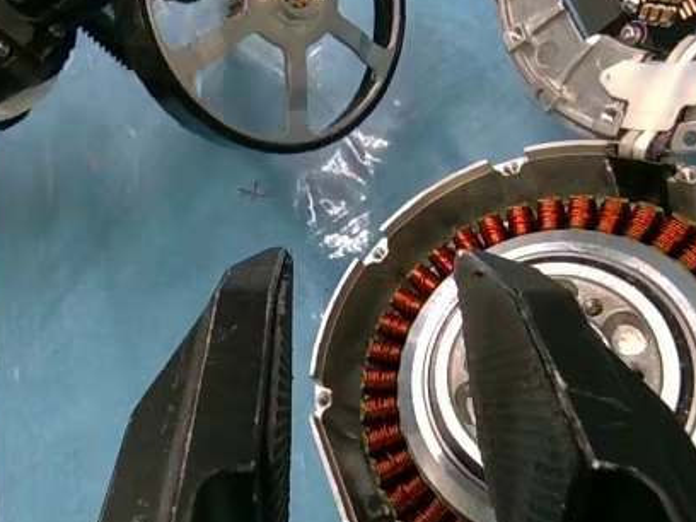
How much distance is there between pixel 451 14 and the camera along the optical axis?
231 mm

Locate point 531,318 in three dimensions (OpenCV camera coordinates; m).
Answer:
(0.020, 0.006, 0.077)

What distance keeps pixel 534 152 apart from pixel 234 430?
10.1 centimetres

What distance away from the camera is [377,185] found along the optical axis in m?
0.21

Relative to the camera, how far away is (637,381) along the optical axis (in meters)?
0.07

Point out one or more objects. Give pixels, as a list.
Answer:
- motor housing (645, 360)

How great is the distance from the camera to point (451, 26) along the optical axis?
0.748ft

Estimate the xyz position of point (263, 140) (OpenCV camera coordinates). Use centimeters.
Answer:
(-2.0, -2.9, 16.3)

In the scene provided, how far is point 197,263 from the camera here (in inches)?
9.28

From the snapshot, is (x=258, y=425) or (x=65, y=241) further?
(x=65, y=241)

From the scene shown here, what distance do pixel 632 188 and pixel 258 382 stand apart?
0.10 metres

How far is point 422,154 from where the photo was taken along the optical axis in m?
0.21

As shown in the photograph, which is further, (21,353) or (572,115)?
(21,353)

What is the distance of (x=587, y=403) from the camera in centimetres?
6.7

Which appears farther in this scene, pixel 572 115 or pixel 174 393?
pixel 572 115

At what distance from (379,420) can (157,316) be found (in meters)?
0.12

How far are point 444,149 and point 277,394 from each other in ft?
0.49

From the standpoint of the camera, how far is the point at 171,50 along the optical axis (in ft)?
0.47
